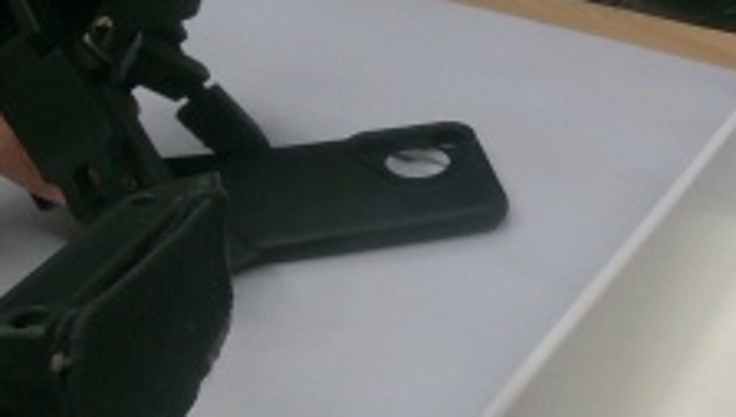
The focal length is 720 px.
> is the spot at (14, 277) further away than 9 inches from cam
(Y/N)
Y
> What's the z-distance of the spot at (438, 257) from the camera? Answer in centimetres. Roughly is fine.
Approx. 29 centimetres
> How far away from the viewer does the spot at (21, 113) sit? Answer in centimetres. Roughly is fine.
Approx. 25 centimetres
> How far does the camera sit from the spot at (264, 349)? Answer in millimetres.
Approx. 264 millimetres
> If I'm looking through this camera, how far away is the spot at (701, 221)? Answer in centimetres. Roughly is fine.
Approx. 18 centimetres
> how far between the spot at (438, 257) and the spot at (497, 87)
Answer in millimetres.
Approx. 150 millimetres
